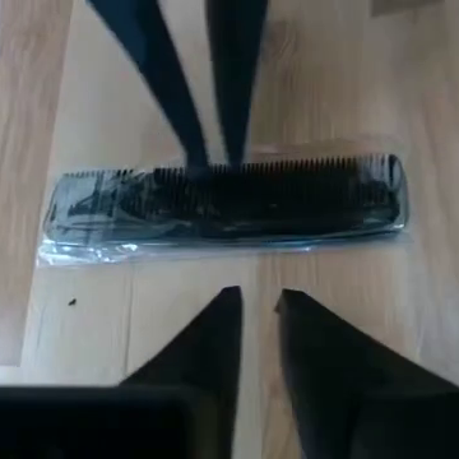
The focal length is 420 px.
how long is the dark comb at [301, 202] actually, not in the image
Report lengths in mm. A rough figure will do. Roughly 129 mm
